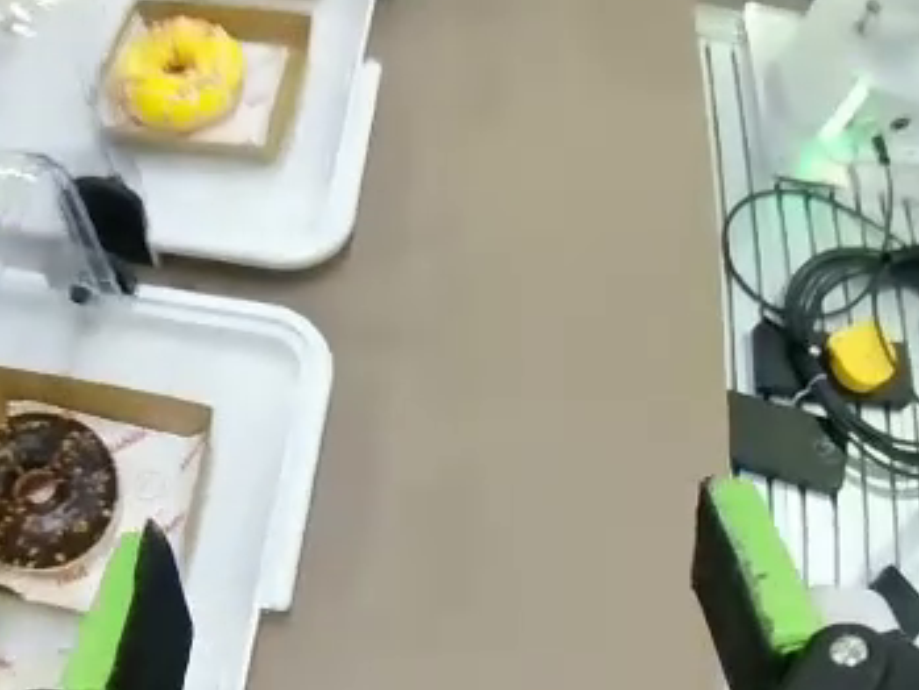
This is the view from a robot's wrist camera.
Q: Suppose another picture is butted against this photo's right edge. Is the yellow donut at (x=180, y=67) nearer that shared border than the opposite edge?
A: no
Q: Suppose the camera faces due south. Is the chocolate donut at (x=40, y=480) on the west or east side of the yellow donut at (x=180, y=67)?
A: east
Q: Cropping away the lower part of the picture bit by bit, which of the chocolate donut at (x=40, y=480) or the yellow donut at (x=180, y=67) is the last to remain?
A: the yellow donut
Q: Ranking the objects by how close they appear to the image's bottom edge, closest first, does the chocolate donut at (x=40, y=480) rank above the yellow donut at (x=180, y=67)?
A: yes
